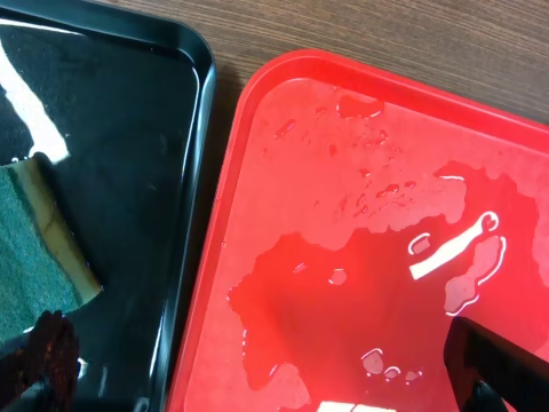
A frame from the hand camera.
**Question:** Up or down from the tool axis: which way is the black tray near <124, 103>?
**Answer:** up

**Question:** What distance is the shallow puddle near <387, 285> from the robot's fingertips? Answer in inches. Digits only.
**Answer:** 8.2

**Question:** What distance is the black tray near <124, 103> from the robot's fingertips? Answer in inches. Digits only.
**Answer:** 7.2

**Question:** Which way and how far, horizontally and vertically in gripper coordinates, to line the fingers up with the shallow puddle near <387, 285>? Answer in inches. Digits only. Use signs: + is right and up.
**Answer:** 3.8, -4.1

